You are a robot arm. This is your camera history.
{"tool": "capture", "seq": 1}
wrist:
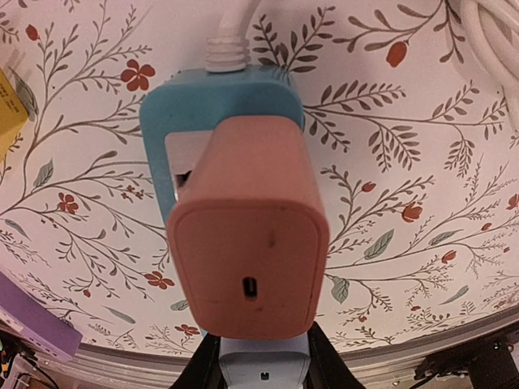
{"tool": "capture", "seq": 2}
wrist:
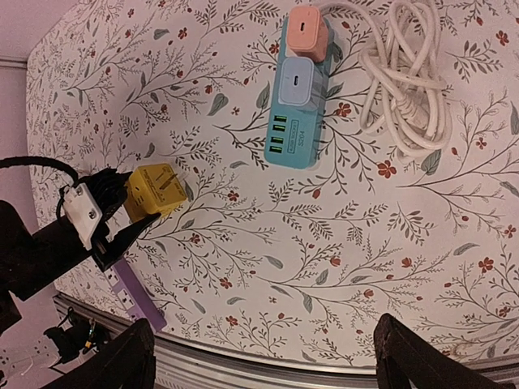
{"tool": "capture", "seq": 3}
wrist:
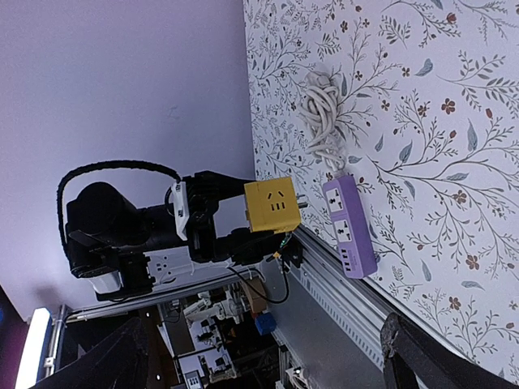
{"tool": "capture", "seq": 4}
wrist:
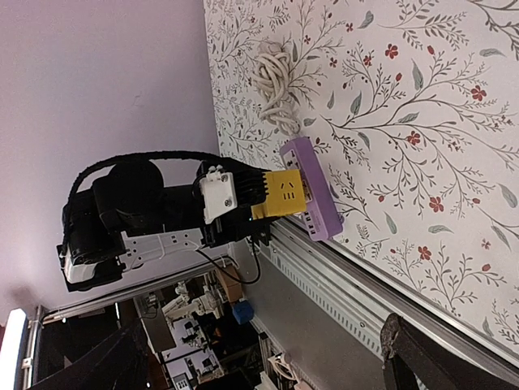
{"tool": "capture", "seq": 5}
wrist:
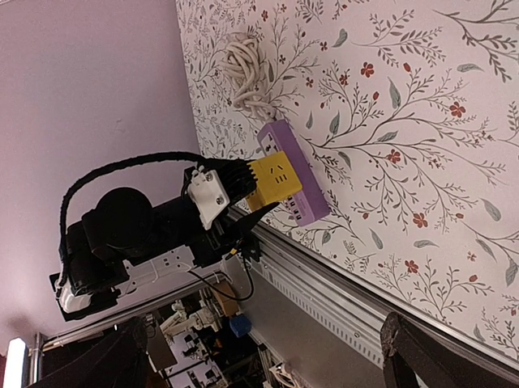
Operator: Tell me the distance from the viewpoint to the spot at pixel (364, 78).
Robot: around 26.5 cm
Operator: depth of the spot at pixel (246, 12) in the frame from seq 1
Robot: around 8.4 cm
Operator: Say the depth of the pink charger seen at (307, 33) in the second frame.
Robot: around 20.2 cm
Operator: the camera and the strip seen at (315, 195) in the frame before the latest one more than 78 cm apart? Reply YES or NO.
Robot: NO
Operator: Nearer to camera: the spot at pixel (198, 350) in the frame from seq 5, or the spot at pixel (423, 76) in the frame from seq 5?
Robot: the spot at pixel (423, 76) in the frame from seq 5
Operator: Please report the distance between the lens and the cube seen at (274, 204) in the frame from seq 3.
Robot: around 31.9 cm
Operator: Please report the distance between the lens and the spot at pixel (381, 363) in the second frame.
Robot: around 8.3 cm
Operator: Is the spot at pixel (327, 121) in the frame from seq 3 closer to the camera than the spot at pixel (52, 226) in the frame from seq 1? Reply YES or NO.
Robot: NO
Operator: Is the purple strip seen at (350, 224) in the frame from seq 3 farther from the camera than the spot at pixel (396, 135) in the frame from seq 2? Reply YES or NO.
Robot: YES
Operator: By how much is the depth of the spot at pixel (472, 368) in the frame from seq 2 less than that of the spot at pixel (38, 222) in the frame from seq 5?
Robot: 35.1 cm
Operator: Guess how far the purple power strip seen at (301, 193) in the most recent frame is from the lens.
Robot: around 37.9 cm
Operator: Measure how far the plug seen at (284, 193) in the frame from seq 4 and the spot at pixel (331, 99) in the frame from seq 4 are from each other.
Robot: around 14.3 cm
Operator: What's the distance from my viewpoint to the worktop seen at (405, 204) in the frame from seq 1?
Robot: around 12.7 cm
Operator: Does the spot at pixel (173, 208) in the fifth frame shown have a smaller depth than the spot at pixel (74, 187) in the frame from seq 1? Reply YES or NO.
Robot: NO
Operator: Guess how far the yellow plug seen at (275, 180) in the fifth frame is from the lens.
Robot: around 36.1 cm
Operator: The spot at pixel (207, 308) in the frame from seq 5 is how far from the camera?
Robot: around 133.5 cm
